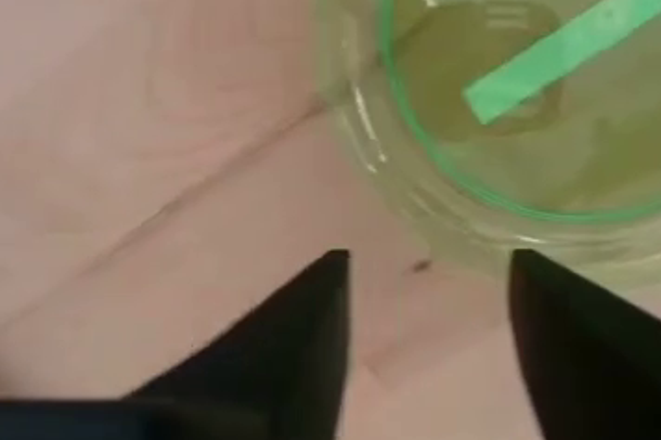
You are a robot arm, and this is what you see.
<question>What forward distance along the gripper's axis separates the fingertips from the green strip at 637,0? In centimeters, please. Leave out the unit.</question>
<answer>6.5</answer>
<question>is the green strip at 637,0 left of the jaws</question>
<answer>No</answer>
